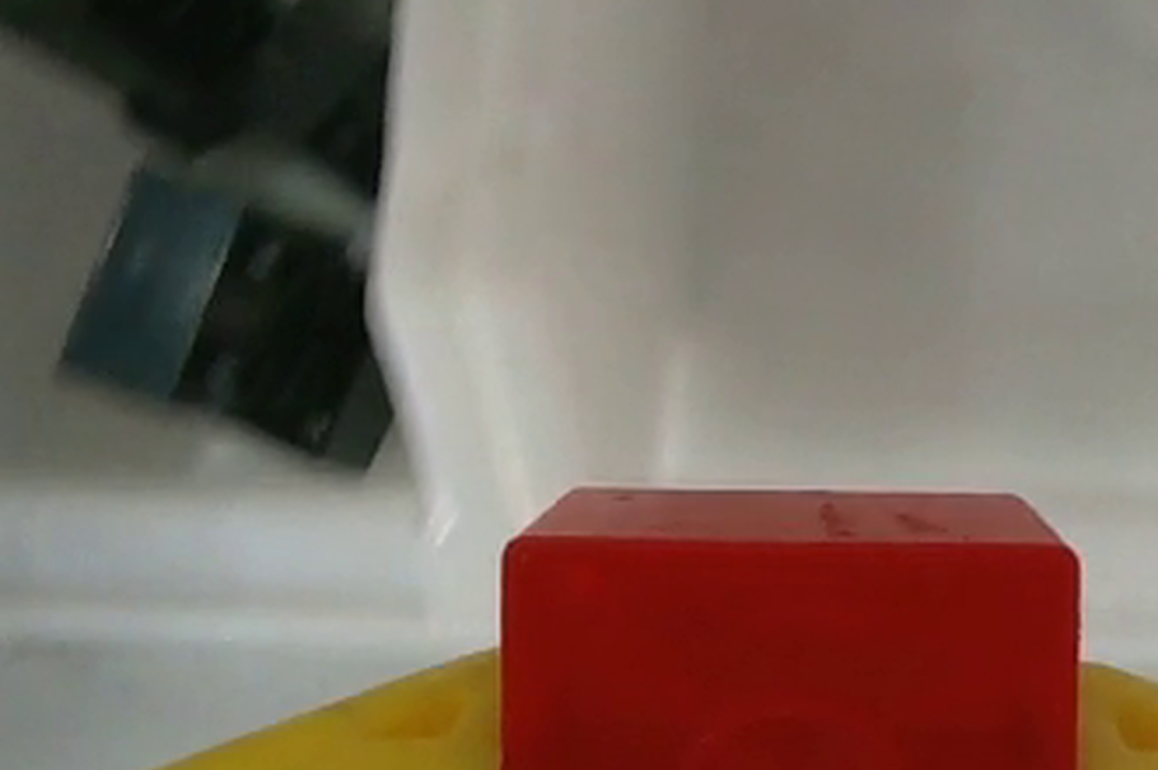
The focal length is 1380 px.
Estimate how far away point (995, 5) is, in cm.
24.2
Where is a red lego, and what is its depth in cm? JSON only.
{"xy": [792, 701], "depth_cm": 6.7}
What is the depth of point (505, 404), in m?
0.164
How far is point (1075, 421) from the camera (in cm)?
22.0
